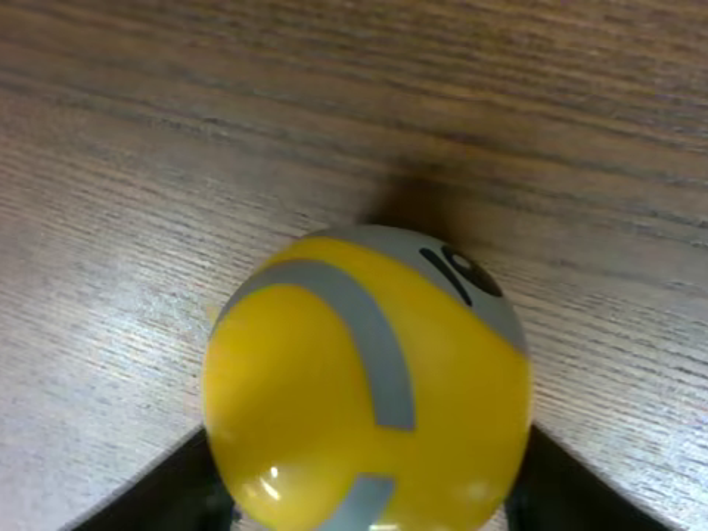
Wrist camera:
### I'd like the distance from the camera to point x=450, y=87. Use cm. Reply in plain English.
The estimated depth of point x=450, y=87 from the camera is 9.5 cm.

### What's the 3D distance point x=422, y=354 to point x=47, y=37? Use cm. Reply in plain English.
A straight line from point x=422, y=354 to point x=47, y=37 would be 11.7 cm long.

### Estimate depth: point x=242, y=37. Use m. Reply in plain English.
Seen from the camera, point x=242, y=37 lies at a depth of 0.103 m.

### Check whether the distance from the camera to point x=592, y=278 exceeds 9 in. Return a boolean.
False

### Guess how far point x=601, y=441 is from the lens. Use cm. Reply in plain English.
Point x=601, y=441 appears at a camera distance of 11.2 cm.

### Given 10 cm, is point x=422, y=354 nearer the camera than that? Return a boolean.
True

